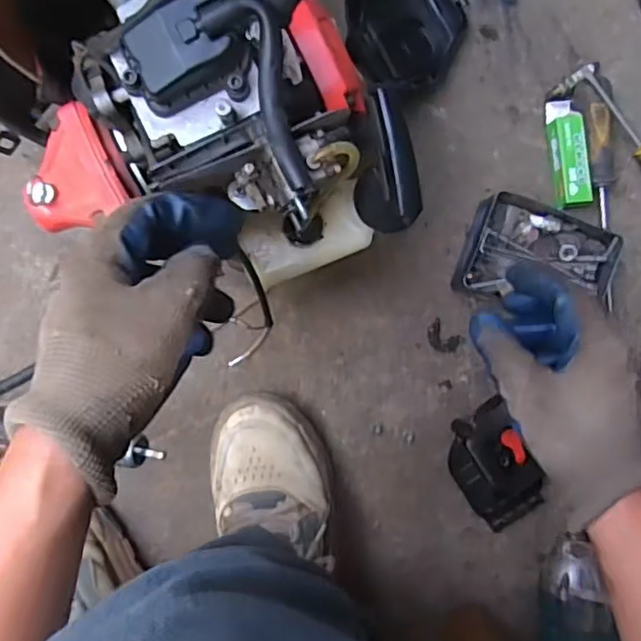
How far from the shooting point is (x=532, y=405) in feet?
1.15

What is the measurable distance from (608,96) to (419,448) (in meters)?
0.39

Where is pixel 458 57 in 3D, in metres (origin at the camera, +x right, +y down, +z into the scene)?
(0.137, -0.261, 0.614)

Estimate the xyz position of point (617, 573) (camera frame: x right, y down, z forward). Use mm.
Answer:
(158, 135, 333)

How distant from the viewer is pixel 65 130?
0.40m

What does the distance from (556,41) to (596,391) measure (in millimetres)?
429

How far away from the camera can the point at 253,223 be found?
44.4 cm

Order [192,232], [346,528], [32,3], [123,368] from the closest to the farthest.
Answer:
[123,368]
[192,232]
[32,3]
[346,528]

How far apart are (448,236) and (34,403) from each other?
1.468 feet

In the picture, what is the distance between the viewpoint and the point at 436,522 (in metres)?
0.60

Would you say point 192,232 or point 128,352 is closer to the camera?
point 128,352

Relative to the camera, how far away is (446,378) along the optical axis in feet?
1.98

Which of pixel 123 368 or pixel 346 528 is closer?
pixel 123 368

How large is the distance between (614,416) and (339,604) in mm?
195

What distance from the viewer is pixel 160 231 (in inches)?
11.83

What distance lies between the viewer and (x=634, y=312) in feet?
2.02

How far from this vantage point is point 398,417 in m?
0.60

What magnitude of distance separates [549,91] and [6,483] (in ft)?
1.94

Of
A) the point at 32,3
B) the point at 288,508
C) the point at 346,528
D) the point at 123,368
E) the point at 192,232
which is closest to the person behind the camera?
the point at 123,368

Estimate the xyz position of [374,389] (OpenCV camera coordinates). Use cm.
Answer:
(5.2, 6.7, 60.4)

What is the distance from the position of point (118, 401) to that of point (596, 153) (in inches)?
20.67

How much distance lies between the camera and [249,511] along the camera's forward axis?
20.39 inches

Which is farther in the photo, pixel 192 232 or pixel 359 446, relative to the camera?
pixel 359 446
